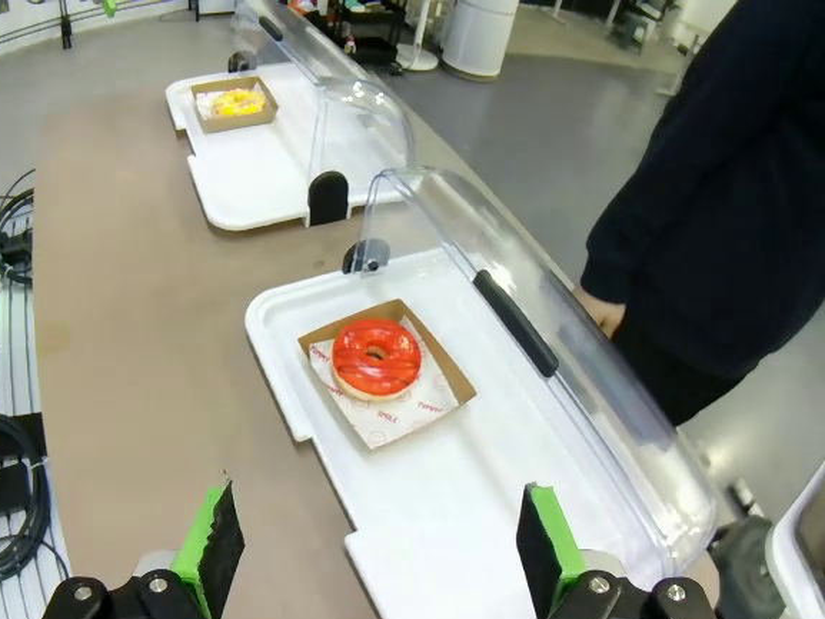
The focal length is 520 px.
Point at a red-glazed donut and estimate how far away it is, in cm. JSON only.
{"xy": [375, 350], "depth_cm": 53.2}
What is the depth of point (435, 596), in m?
0.409
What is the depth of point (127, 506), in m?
0.428
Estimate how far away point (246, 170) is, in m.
0.713
